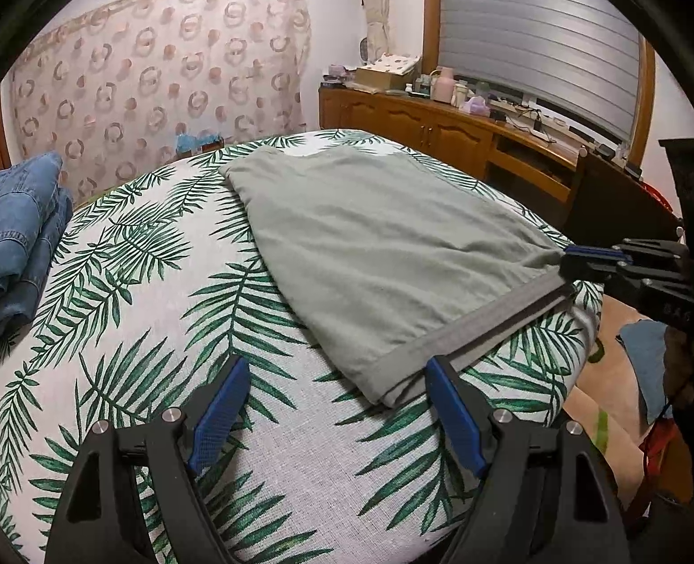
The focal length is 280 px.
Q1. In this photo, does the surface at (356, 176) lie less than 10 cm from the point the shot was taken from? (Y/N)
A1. N

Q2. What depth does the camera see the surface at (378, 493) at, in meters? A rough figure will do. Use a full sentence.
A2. In this image, the depth of the surface at (378, 493) is roughly 0.08 m.

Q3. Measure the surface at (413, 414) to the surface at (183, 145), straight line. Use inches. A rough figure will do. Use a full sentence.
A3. The direct distance between the surface at (413, 414) and the surface at (183, 145) works out to 79 in.

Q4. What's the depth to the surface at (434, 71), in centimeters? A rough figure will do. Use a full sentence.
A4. The z-distance from the camera to the surface at (434, 71) is 131 cm.

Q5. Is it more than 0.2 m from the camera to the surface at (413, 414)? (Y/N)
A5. N

